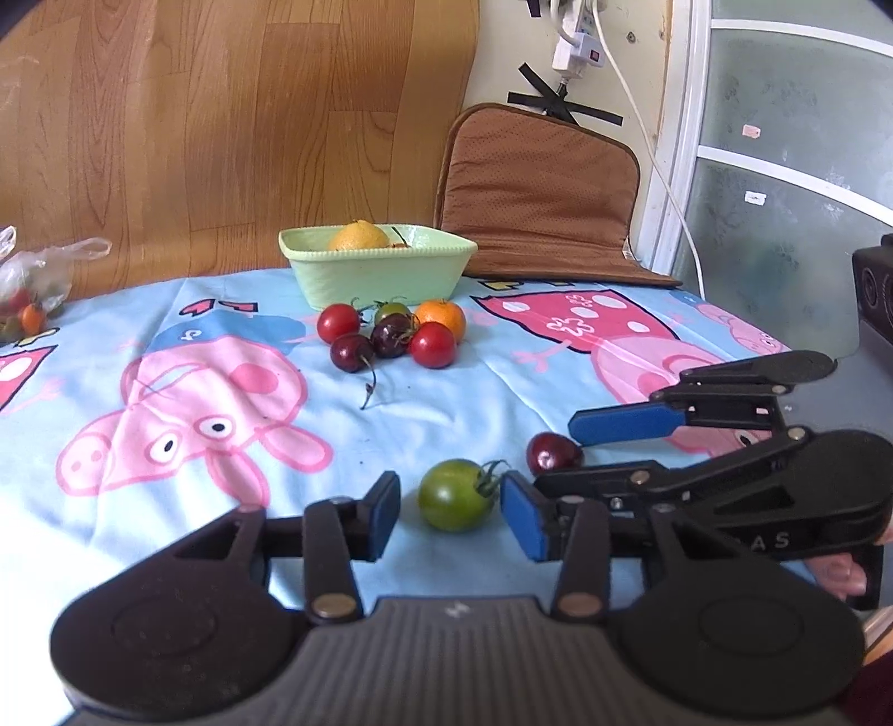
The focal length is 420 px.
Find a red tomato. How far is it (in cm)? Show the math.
Pixel: (432, 349)
Opposite edges: (413, 335), (455, 356)
Apparent span = sqrt((455 - 413)^2 + (356 - 335)^2) = 47 px
Real span ≈ 2.9 cm
Distance from the camera = focal length * real span / apparent span = 420 * 2.9 / 47 = 25.9 cm
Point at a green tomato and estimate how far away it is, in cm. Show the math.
Pixel: (457, 495)
Opposite edges: (420, 485), (493, 506)
Apparent span = sqrt((493 - 420)^2 + (506 - 485)^2) = 76 px
Real span ≈ 2.8 cm
Distance from the camera = focal length * real span / apparent span = 420 * 2.8 / 76 = 15.5 cm
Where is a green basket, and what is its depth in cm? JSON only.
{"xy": [417, 273], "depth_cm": 33.8}
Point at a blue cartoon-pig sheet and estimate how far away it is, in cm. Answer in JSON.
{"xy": [168, 404], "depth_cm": 19.4}
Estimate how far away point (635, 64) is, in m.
0.524
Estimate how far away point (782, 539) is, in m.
0.085
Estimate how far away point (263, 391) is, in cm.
22.0
